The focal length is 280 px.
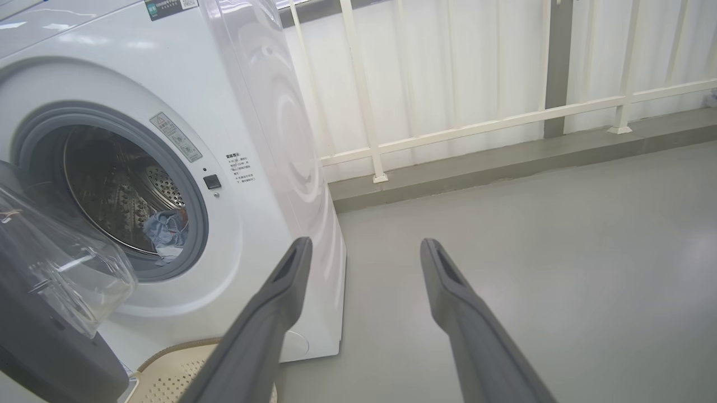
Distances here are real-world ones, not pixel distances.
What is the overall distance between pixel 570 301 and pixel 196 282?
2.751 ft

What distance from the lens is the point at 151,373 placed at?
1.896 feet

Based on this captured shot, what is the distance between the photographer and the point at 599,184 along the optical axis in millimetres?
1053

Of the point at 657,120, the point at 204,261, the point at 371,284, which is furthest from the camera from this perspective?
the point at 657,120

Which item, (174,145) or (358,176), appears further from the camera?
(358,176)

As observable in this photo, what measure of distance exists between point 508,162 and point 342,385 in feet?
3.862

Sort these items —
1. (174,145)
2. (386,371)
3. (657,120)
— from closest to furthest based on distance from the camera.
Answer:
(174,145), (386,371), (657,120)

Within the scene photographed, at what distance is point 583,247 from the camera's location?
30.69 inches

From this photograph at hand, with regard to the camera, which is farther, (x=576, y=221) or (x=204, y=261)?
(x=576, y=221)

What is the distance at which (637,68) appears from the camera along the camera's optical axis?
3.779 feet

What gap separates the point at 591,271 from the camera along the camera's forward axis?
2.293 ft

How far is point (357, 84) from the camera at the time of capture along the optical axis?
1230mm

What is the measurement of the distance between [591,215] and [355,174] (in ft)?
3.388

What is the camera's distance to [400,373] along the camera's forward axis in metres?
0.584

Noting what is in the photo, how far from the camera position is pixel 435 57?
122.1 centimetres

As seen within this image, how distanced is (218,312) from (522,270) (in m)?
0.775

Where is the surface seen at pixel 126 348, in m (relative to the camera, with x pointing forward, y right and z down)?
(0.622, -0.532, 0.289)

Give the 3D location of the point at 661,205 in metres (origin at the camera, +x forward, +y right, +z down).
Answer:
(0.854, 1.009, -0.063)

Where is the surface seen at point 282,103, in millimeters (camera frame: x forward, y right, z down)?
(579, -155, -256)

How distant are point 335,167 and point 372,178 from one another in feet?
0.708

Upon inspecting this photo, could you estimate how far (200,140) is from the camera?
0.415 meters

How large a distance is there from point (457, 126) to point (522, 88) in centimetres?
33.0

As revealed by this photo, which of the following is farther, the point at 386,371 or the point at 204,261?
the point at 386,371
